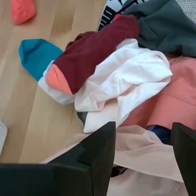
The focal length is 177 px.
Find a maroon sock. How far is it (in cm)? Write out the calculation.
Pixel: (96, 51)
Opposite edges: (51, 87), (131, 14)
Size in pixels = √((131 - 51)² + (87 - 14)²) = 108 px
True size ≈ 14.8 cm
Distance from the camera = focal length · true size / size in pixels = 177 · 14.8 / 108 = 24.3 cm
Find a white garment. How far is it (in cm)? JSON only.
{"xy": [126, 79], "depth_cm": 20.8}
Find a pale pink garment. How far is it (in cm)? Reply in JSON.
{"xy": [151, 155], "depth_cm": 18.5}
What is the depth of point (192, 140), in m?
0.076
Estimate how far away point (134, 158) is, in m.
0.186
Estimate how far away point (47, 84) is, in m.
0.228
